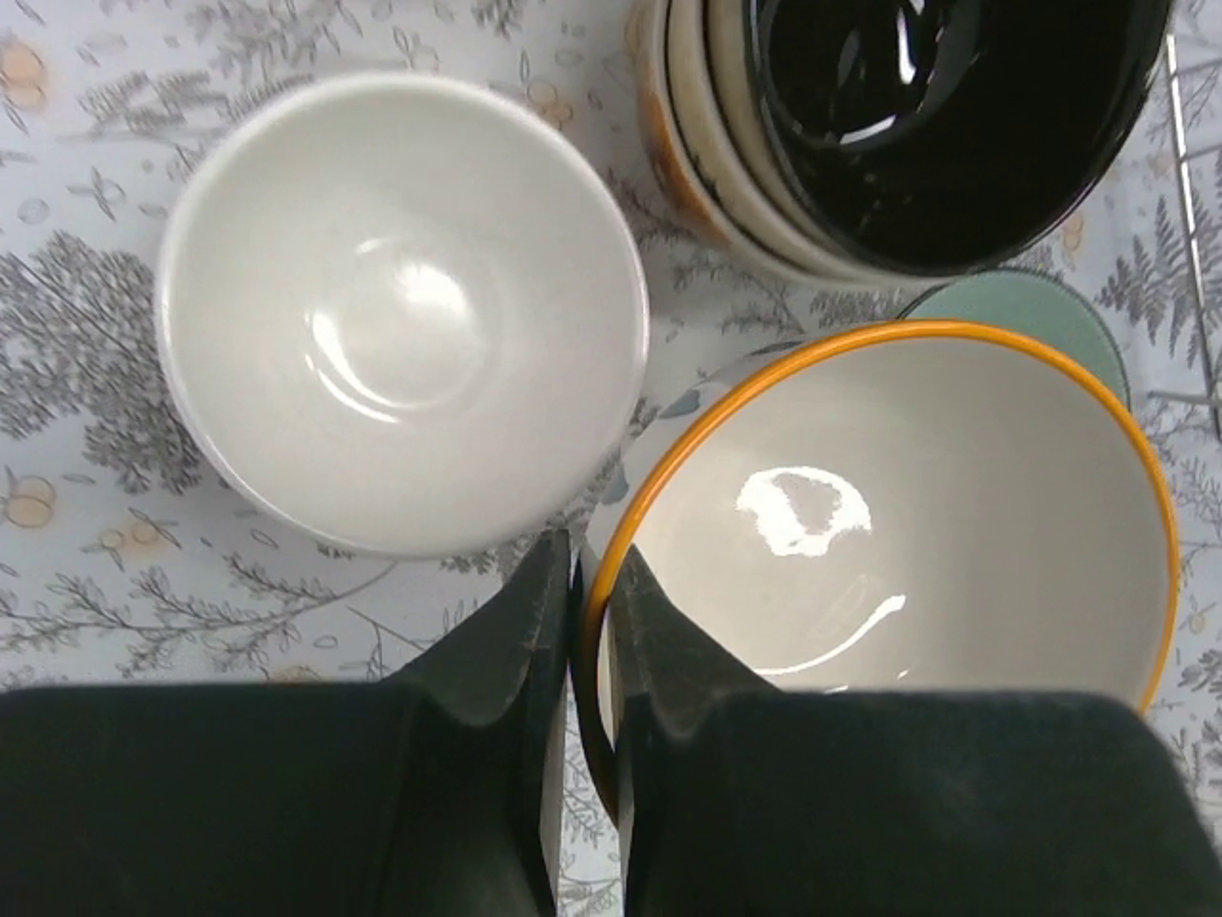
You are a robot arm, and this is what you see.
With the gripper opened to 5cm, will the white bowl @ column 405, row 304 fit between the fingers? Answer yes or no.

no

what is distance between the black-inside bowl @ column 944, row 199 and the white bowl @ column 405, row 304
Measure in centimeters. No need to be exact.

Roughly 15cm.

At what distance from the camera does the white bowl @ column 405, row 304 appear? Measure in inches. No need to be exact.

Depth: 9in.

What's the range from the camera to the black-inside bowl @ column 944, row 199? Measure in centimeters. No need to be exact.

Roughly 19cm from the viewpoint.

